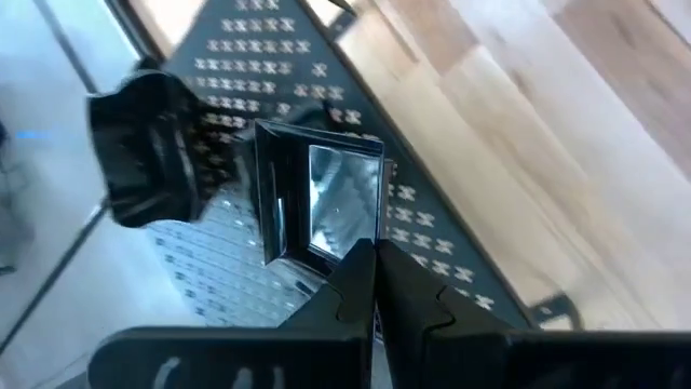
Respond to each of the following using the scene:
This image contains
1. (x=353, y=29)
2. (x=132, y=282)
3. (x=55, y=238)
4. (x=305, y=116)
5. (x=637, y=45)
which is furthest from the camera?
(x=55, y=238)

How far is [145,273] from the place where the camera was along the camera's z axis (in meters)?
1.898

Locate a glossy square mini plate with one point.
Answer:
[324,200]

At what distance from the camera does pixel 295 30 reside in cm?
18.8

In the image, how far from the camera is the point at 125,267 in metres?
1.969

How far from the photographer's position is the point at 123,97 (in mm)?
215

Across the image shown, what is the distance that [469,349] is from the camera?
0.047 meters

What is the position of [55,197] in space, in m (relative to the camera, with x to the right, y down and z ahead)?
(-1.859, -0.002, 2.196)

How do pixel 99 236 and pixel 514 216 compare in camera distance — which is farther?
pixel 99 236

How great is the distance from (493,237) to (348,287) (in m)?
0.250

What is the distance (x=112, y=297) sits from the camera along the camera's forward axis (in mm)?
2092

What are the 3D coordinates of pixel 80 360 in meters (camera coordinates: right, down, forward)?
(-1.886, 1.147, 2.434)

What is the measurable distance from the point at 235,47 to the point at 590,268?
0.294 metres

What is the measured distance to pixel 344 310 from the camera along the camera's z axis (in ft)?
0.206

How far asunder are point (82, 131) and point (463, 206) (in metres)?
2.329

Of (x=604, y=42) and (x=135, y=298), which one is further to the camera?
(x=135, y=298)

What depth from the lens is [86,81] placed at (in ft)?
6.251

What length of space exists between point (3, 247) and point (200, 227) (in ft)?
11.396
